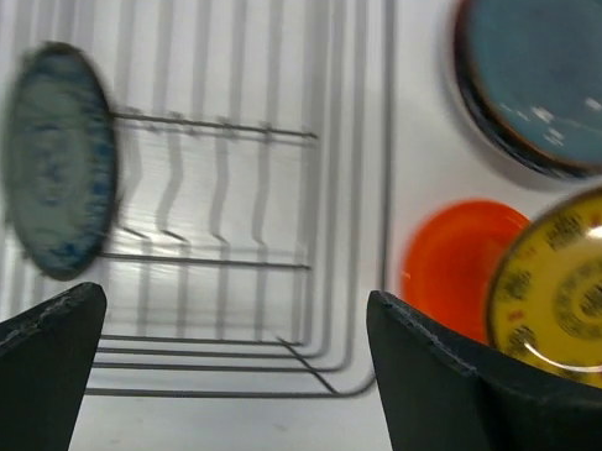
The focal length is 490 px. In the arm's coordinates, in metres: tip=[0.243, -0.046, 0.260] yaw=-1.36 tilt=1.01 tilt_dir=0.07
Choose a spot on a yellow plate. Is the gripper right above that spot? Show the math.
Yellow plate: at (566, 308)
Going straight down, the gripper lands at: (179, 298)
Error right in the image ≈ 0.230 m
Error up in the image ≈ -0.005 m
Image right, in the arm's axes = (cos(yaw), sin(yaw)) = (cos(-1.36), sin(-1.36)) = (0.209, -0.978)
Image up, in the arm's axes = (-sin(yaw), cos(yaw)) = (0.978, 0.209)
Move = error right × image right + error up × image up = 0.230 × (0.209, -0.978) + (-0.005) × (0.978, 0.209) = (0.043, -0.226) m
Target = tip + move = (0.243, -0.046) + (0.043, -0.226) = (0.286, -0.272) m
Distance to move = √(0.043² + (-0.226)²) = 0.230 m
Lined up (within 0.02 m)? 0.230 ≥ 0.02, so no
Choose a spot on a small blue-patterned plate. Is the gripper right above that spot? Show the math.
Small blue-patterned plate: at (58, 146)
Going straight down, the gripper lands at: (179, 298)
Error right in the image ≈ -0.086 m
Error up in the image ≈ 0.098 m
Image right, in the arm's axes = (cos(yaw), sin(yaw)) = (cos(-1.36), sin(-1.36)) = (0.209, -0.978)
Image up, in the arm's axes = (-sin(yaw), cos(yaw)) = (0.978, 0.209)
Move = error right × image right + error up × image up = -0.086 × (0.209, -0.978) + 0.098 × (0.978, 0.209) = (0.078, 0.105) m
Target = tip + move = (0.243, -0.046) + (0.078, 0.105) = (0.321, 0.059) m
Distance to move = √(0.078² + 0.105²) = 0.131 m
Lined up (within 0.02 m)? 0.131 ≥ 0.02, so no
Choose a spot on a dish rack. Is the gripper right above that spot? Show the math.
Dish rack: at (242, 54)
Going straight down, the gripper lands at: (179, 298)
Error right in the image ≈ 0.049 m
Error up in the image ≈ 0.209 m
Image right, in the arm's axes = (cos(yaw), sin(yaw)) = (cos(-1.36), sin(-1.36)) = (0.209, -0.978)
Image up, in the arm's axes = (-sin(yaw), cos(yaw)) = (0.978, 0.209)
Move = error right × image right + error up × image up = 0.049 × (0.209, -0.978) + 0.209 × (0.978, 0.209) = (0.215, -0.004) m
Target = tip + move = (0.243, -0.046) + (0.215, -0.004) = (0.458, -0.050) m
Distance to move = √(0.215² + (-0.004)²) = 0.215 m
Lined up (within 0.02 m)? 0.215 ≥ 0.02, so no
